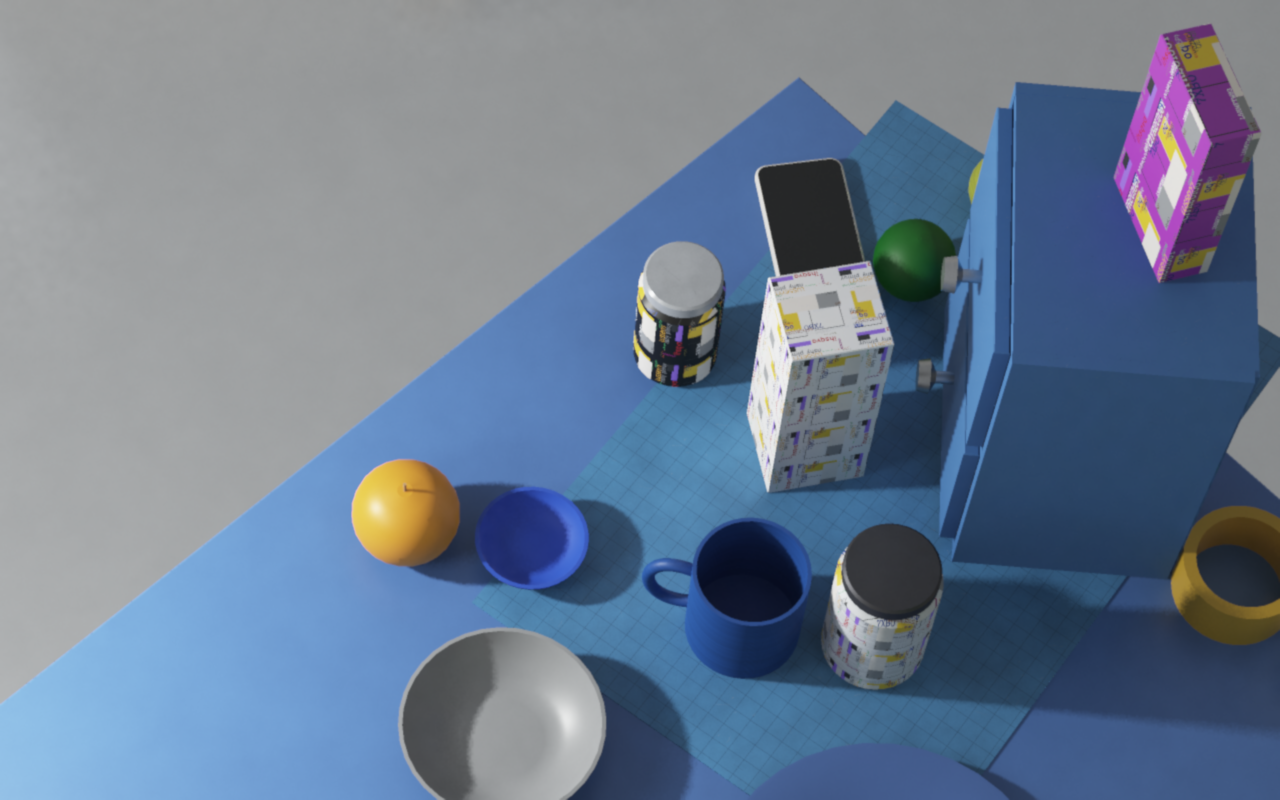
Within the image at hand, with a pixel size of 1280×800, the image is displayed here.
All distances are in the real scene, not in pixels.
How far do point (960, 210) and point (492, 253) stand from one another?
0.848m

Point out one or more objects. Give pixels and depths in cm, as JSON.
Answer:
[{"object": "bowl", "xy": [502, 718], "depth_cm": 236.1}]

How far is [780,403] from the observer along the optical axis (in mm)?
2348

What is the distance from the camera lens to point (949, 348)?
8.124 feet

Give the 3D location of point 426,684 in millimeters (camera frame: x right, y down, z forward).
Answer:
(-159, 212, 2349)

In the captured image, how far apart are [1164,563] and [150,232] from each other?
1324mm

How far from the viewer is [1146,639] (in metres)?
2.420

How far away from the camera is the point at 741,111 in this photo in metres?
3.434

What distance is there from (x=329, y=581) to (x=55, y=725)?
23.2cm

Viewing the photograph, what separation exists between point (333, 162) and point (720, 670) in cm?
116.2

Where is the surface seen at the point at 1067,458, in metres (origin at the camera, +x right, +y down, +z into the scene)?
(0.309, 0.042, 2.282)

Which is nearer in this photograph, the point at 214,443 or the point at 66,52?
the point at 214,443

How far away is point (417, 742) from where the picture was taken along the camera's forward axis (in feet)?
7.648

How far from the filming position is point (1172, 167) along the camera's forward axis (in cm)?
212.4

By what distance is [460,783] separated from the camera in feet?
7.647

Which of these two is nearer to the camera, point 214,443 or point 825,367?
point 825,367

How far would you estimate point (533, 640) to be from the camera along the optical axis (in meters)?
2.361

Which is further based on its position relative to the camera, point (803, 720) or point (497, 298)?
point (497, 298)
